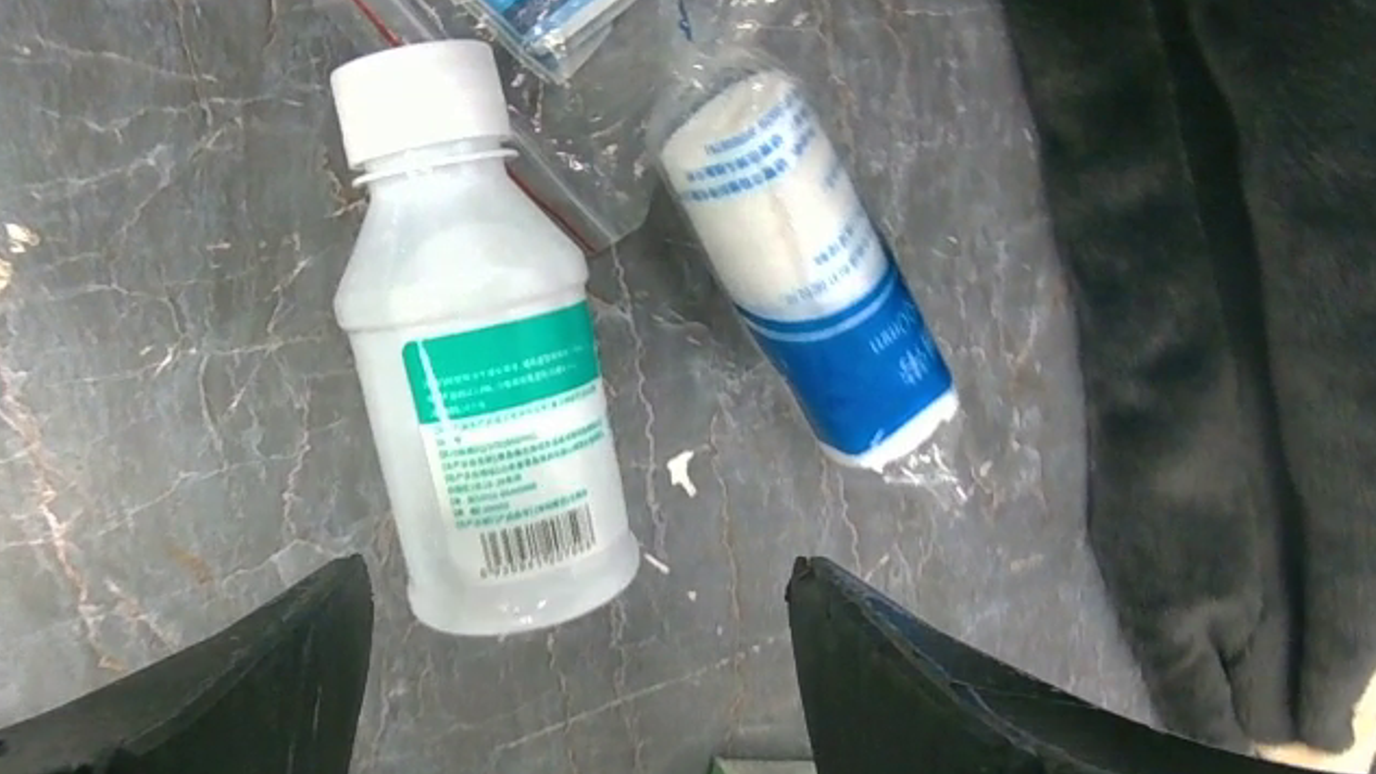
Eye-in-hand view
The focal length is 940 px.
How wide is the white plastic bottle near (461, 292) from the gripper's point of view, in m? roughly 0.041 m
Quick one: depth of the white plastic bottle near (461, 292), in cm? roughly 15.2 cm
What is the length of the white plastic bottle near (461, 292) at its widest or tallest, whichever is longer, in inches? roughly 3.9 in
